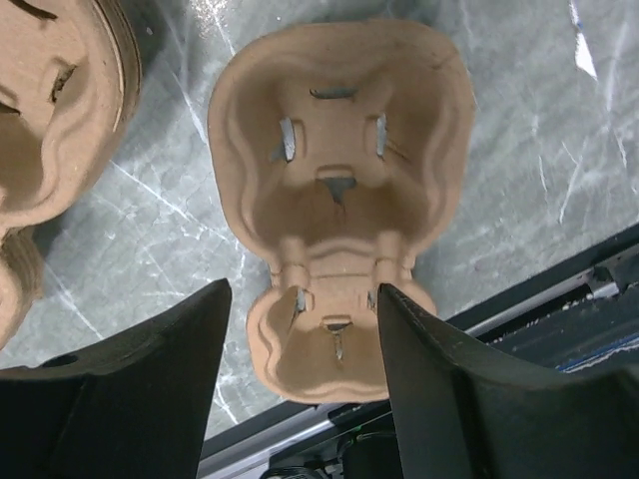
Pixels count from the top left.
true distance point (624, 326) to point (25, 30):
38.2 cm.
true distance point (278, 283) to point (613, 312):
24.2 cm.
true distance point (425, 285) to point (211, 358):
16.7 cm.
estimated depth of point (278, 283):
19.8 cm.
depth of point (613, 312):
27.3 cm.
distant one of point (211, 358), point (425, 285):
Point (425, 285).
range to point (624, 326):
28.1 cm.
